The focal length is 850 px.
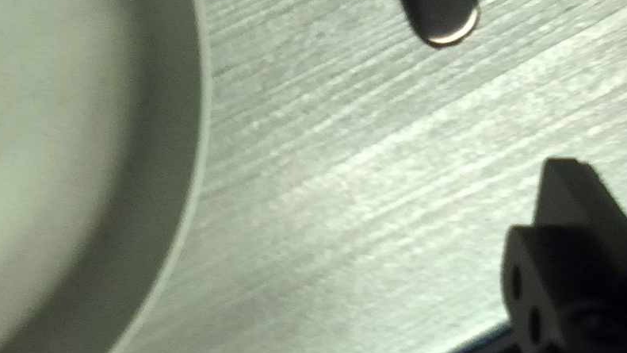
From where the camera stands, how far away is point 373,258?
0.290 metres

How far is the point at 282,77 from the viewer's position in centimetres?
25.3

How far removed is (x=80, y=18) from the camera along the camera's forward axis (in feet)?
0.731

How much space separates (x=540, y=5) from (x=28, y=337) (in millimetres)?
187

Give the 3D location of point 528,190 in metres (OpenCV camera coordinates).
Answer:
(0.075, 0.005, 0.302)

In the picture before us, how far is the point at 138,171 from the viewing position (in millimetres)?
238

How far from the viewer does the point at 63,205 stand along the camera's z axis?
9.48 inches

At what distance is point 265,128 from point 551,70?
0.099 meters

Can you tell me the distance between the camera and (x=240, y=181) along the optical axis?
26.1 centimetres

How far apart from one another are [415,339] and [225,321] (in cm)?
7.5

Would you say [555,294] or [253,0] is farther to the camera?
[253,0]

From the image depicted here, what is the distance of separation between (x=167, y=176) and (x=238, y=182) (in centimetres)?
3.4

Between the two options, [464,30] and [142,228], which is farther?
[464,30]

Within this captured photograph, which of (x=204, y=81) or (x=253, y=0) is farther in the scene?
(x=253, y=0)

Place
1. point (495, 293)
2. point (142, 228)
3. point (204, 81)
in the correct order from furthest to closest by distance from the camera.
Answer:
point (495, 293) → point (142, 228) → point (204, 81)

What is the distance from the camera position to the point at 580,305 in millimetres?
119

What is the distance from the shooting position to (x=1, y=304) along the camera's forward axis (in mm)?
246

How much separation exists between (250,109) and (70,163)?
0.178ft

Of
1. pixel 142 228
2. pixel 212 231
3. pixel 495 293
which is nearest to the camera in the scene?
pixel 142 228

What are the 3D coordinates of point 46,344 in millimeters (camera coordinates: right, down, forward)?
(-79, 50, 247)

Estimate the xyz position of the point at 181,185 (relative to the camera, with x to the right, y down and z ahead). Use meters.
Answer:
(-0.035, 0.002, 0.229)

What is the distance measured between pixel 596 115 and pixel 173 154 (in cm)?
15.2

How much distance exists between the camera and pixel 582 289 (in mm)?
124
